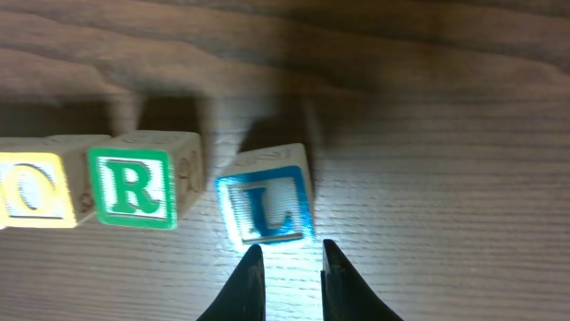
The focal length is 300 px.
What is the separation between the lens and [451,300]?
0.461 ft

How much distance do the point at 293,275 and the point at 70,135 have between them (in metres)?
0.12

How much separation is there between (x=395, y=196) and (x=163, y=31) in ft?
0.38

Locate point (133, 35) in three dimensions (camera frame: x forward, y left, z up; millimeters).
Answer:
(119, 61, 50)

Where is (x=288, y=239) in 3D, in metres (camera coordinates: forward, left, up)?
(0.104, -0.001, -0.027)

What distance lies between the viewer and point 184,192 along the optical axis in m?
0.11

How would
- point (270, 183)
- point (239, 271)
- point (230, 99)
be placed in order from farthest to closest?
point (230, 99), point (270, 183), point (239, 271)

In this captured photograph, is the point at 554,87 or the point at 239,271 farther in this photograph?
the point at 554,87

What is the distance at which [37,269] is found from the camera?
0.16 metres

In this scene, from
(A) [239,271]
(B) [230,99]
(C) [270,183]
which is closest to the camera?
(A) [239,271]

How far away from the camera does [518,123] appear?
0.380 feet

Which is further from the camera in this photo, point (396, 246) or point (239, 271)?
point (396, 246)

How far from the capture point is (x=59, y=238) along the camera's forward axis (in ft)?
0.49

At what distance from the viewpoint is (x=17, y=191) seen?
109 mm

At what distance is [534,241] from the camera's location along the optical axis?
129 millimetres

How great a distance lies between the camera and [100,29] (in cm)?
11.9

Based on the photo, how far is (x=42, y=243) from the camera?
152 millimetres

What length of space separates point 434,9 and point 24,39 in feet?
0.54

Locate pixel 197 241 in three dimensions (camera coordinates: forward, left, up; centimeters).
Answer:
(14.4, 4.2, -3.9)

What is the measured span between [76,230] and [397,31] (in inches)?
6.78

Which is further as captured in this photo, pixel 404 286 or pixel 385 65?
pixel 404 286

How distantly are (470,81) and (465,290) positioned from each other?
95 millimetres

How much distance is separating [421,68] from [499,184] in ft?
0.19
